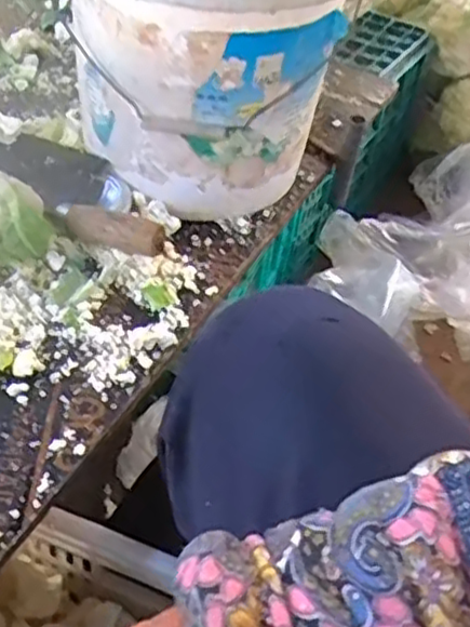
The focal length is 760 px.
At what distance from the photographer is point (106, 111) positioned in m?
0.665

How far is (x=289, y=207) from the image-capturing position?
0.752 metres

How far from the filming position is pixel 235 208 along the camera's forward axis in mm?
721

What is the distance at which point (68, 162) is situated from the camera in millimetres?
700

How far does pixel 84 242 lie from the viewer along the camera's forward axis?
26.09 inches

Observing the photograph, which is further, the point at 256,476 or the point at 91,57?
the point at 91,57

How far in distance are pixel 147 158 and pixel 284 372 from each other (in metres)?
0.314

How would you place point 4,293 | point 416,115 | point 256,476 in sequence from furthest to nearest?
point 416,115
point 4,293
point 256,476

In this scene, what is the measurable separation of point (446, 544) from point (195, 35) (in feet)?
1.399

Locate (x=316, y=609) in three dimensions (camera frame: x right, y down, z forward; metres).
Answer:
(0.029, 0.108, 0.285)

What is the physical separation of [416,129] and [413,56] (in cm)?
15.5

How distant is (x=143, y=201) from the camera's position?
2.301 feet

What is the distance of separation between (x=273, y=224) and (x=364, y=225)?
29.0cm

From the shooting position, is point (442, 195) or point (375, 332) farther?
point (442, 195)

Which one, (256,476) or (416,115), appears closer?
(256,476)

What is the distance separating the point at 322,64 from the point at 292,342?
0.330 metres

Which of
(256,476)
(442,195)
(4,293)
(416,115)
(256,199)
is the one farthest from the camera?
(416,115)

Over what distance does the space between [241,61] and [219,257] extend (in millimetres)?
178

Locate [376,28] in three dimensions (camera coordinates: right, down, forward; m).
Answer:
(0.230, -0.463, 1.236)

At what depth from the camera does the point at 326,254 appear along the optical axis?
113.7 centimetres

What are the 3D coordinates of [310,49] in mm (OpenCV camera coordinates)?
(63, -219, 628)

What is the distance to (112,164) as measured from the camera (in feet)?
2.307

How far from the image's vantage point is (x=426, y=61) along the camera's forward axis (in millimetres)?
1276
